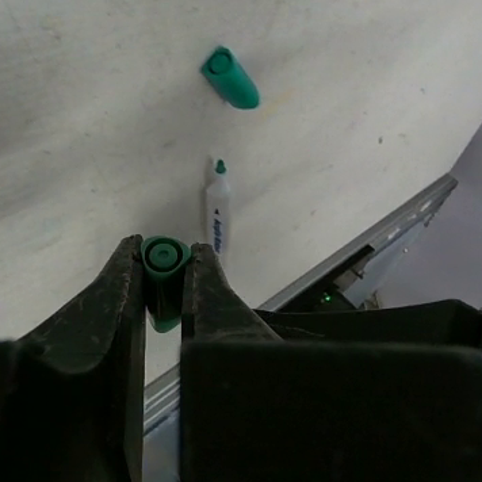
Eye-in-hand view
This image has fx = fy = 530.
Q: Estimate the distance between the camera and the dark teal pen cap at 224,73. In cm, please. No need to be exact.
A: 19
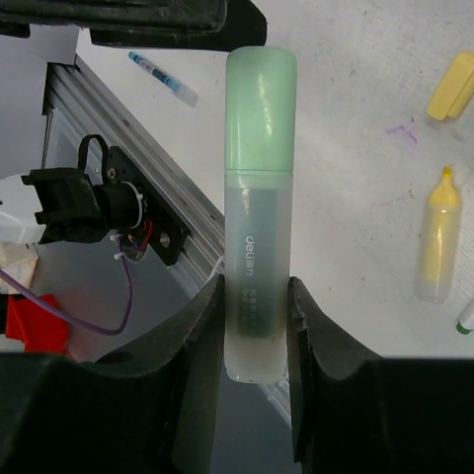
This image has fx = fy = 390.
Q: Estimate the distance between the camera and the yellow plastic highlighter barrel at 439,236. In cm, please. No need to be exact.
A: 29
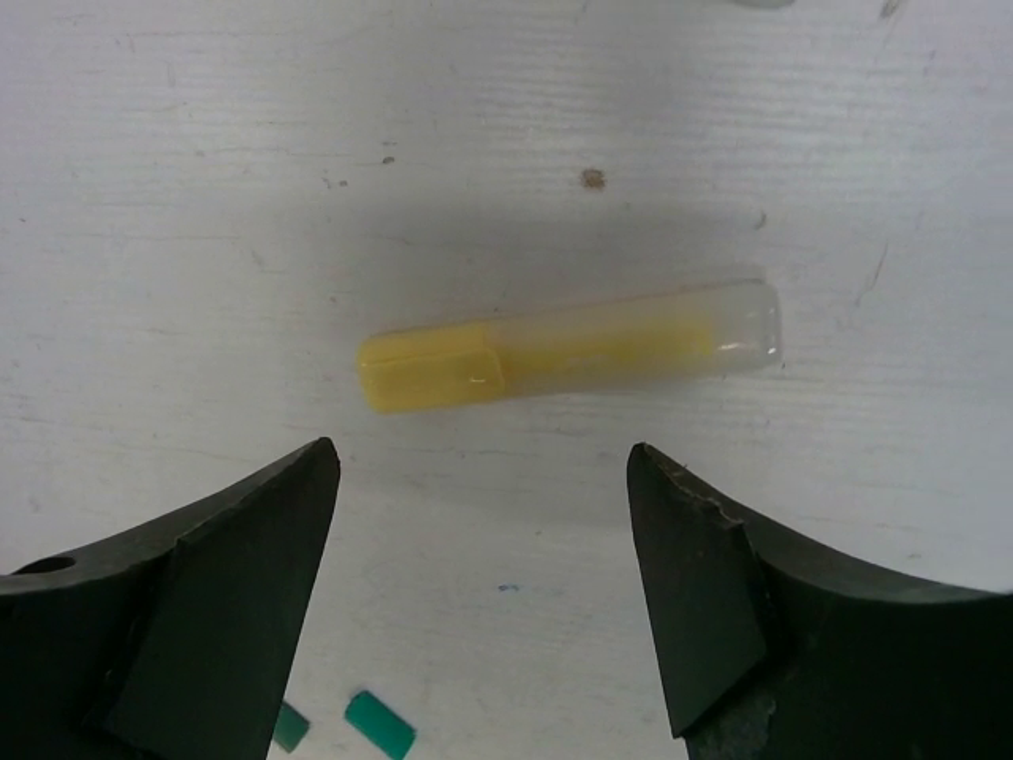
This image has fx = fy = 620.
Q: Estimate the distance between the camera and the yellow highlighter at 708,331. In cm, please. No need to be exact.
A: 17
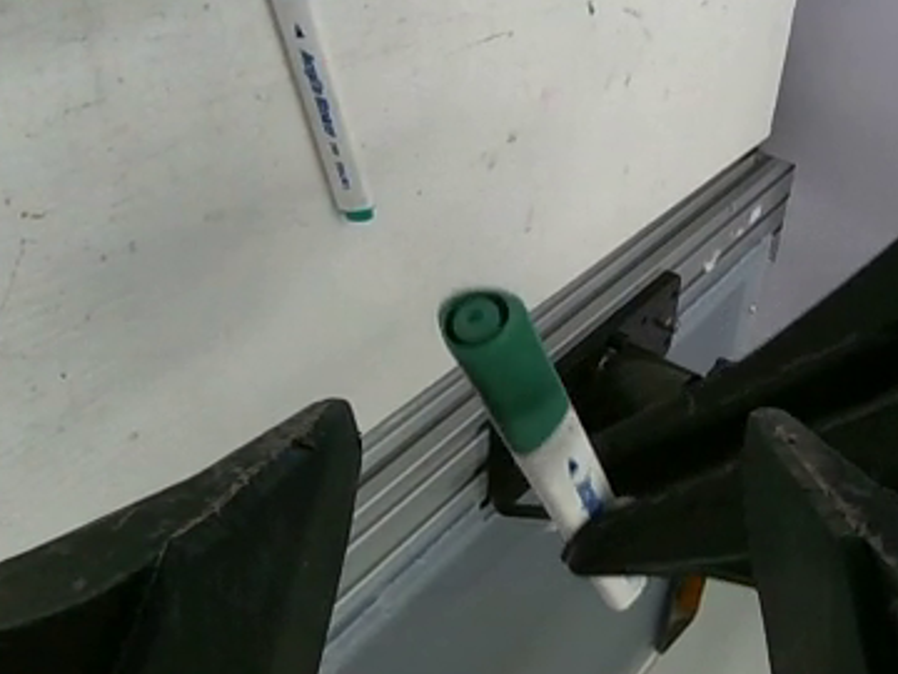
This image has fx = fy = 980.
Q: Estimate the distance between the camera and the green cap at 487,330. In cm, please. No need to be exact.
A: 13
